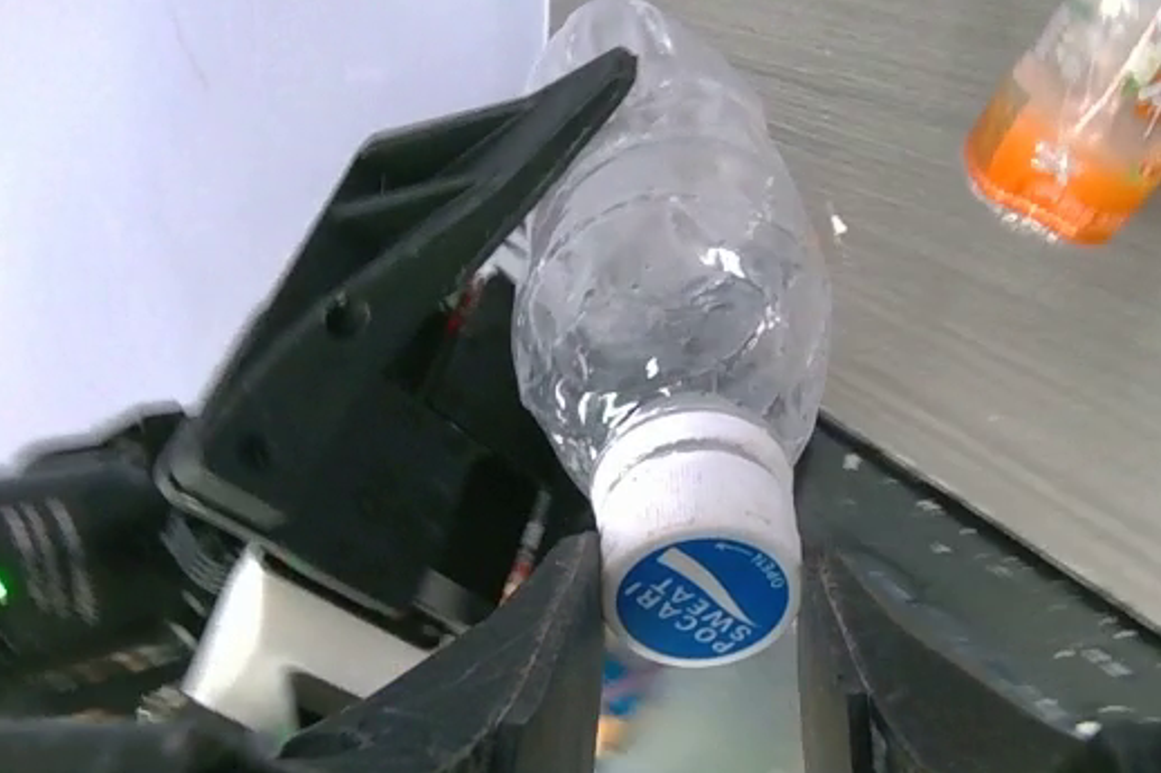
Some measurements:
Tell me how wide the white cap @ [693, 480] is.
2.8 cm
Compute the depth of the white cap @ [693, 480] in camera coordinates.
14.0 cm
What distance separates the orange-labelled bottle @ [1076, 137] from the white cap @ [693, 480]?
22.8 cm
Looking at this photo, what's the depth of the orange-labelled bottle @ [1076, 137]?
30.6 cm
